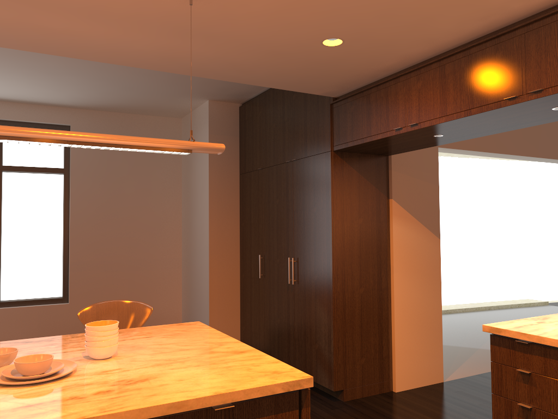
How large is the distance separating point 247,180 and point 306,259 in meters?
1.55

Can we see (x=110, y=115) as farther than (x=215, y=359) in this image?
Yes

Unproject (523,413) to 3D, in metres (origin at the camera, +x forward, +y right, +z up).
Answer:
(2.55, 1.29, -1.07)

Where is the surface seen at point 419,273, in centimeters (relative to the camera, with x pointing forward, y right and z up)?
(452, 132, -60)

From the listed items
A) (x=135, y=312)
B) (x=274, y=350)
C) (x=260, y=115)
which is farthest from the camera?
(x=260, y=115)

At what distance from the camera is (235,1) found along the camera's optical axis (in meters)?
2.39

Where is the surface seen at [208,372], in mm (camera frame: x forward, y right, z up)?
(1866, -273, -628)

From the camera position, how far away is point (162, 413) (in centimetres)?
153

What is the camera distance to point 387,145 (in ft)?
12.8

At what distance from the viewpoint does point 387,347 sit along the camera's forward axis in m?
4.35

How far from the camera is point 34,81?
4940 mm

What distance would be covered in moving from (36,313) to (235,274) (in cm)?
241

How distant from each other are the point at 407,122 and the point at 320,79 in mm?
751

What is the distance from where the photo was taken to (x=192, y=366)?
195 cm

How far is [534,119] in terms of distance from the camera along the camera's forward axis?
3015mm

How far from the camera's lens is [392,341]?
4382 mm

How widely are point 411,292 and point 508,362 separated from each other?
184 cm

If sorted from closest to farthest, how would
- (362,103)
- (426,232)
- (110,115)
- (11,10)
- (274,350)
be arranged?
1. (11,10)
2. (362,103)
3. (426,232)
4. (274,350)
5. (110,115)

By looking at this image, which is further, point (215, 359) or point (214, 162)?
point (214, 162)

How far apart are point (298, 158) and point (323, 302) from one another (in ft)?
4.52

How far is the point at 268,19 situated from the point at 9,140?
1424 mm

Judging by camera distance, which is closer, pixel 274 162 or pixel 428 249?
pixel 428 249

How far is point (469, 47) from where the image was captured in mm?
2893
